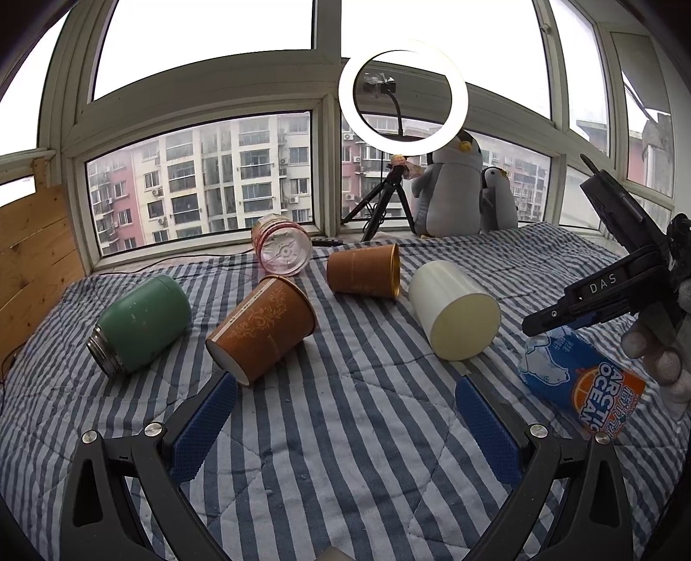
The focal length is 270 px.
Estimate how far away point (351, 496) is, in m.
0.127
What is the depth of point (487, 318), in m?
0.220
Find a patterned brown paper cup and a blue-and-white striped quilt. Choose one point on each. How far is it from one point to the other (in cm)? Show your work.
Patterned brown paper cup: pixel (274, 318), depth: about 21.2 cm
Blue-and-white striped quilt: pixel (349, 449), depth: about 16.1 cm
Offset in the image plane: about 10.5 cm
Depth offset = 21.2 - 16.1 = 5.1 cm
Straight-line distance = sqrt(offset in the image plane^2 + depth offset^2) = sqrt(10.5^2 + 5.1^2) = 11.7 cm
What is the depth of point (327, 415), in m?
0.187
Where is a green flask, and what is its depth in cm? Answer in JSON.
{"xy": [137, 326], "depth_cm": 19.8}
